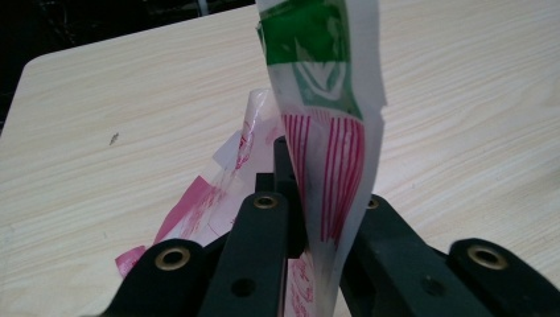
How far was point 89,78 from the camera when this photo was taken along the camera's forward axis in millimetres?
344

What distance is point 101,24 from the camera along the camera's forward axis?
4.932 ft

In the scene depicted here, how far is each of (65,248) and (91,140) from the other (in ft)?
0.365

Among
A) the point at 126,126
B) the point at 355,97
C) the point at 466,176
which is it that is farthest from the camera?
the point at 126,126

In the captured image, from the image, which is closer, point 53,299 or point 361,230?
point 361,230

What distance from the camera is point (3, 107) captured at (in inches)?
44.73

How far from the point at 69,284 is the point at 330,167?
0.695 ft

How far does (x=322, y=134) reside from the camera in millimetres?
70

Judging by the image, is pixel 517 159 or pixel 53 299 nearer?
pixel 53 299

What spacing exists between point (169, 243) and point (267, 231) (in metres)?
0.022

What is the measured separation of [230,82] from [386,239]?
288 millimetres

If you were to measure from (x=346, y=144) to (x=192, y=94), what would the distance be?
11.00 inches

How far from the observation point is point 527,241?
19.1 cm

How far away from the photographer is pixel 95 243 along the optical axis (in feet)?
0.680

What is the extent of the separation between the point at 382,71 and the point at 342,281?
0.293 metres

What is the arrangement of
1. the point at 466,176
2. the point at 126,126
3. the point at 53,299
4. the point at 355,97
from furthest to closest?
1. the point at 126,126
2. the point at 466,176
3. the point at 53,299
4. the point at 355,97

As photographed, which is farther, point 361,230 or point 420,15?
point 420,15

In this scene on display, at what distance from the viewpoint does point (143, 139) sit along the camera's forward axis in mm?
272

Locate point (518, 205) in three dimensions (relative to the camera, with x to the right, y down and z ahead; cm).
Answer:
(17.4, 3.4, 20.8)

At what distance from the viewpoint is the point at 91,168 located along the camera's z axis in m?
0.253

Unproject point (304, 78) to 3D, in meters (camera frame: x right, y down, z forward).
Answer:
(0.006, -0.020, 0.071)

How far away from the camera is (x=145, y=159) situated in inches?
10.07

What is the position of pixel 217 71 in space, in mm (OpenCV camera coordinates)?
(-74, -102, 336)
